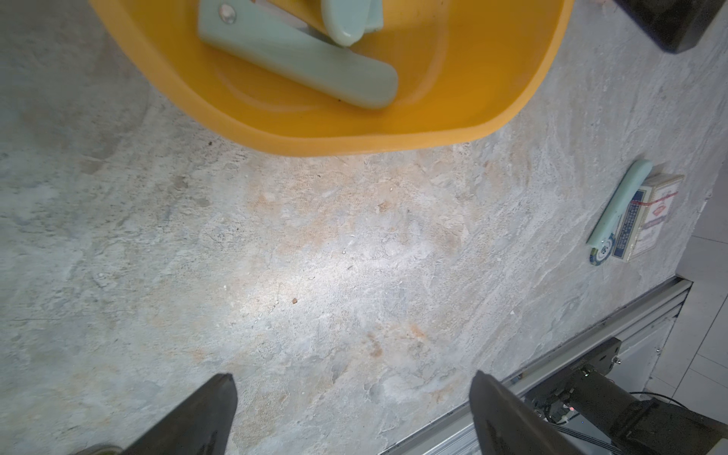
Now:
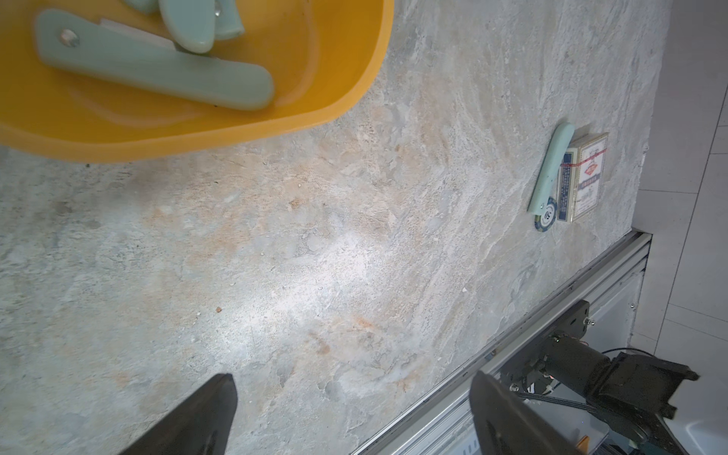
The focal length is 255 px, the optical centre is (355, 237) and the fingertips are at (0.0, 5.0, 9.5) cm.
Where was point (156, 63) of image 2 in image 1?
[299, 50]
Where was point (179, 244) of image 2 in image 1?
[274, 232]
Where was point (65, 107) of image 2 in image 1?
[211, 84]
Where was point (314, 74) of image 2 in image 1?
[434, 80]
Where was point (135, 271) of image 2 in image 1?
[231, 253]
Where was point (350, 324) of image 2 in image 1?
[405, 332]
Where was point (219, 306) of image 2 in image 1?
[295, 298]
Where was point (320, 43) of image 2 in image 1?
[447, 47]
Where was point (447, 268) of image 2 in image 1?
[502, 290]
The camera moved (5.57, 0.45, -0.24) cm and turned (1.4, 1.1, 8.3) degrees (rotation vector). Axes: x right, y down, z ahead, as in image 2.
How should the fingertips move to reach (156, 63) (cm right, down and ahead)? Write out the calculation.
Same point in image 1: (299, 50)
Lens distortion: small
With the camera's turn undone = (299, 50) rotated by (-1.4, -1.1, -8.3) degrees = (269, 69)
Disparity in x = 269 − 156 = 113 px
Pixels from centre = 269 − 355 = -86 px
Depth = (focal length × move right − pixels from centre × move ahead) ÷ disparity = (255 × 5.57 − (-86) × (-0.24)) ÷ 113 = (1420.35 − 20.64) ÷ 113 = 1399.71 ÷ 113 = 12.4 cm
Right of the camera ≈ -9.7 cm
Down from the camera ≈ -8.0 cm
Offset = (right, down, depth) − fingertips = (-9.7, -8.0, 12.4) − (0.0, 5.0, 9.5) = (-9.7, -13.0, 2.9) cm
Would the fingertips close on that exact spot? no
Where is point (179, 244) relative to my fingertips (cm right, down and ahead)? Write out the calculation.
Same point in image 1: (274, 232)
Lens distortion: small
With the camera's turn undone = (274, 232) rotated by (-1.4, -1.1, -8.3) degrees = (269, 250)
Disparity in x = 269 − 179 = 90 px
Pixels from centre = 269 − 355 = -86 px
Depth = (focal length × move right − pixels from centre × move ahead) ÷ disparity = (255 × 5.57 − (-86) × (-0.24)) ÷ 90 = (1420.35 − 20.64) ÷ 90 = 1399.71 ÷ 90 = 15.6 cm
Right of the camera = (x − centre x) × depth ÷ focal length = (179 − 355) × 15.6 ÷ 255 = -10.8 cm
Down from the camera = (y − centre y) × depth ÷ focal length = (244 − 237) × 15.6 ÷ 255 = 0.4 cm
Offset = (right, down, depth) − fingertips = (-10.8, 0.4, 15.6) − (0.0, 5.0, 9.5) = (-10.8, -4.6, 6.1) cm
Would the fingertips close on that exact spot? no
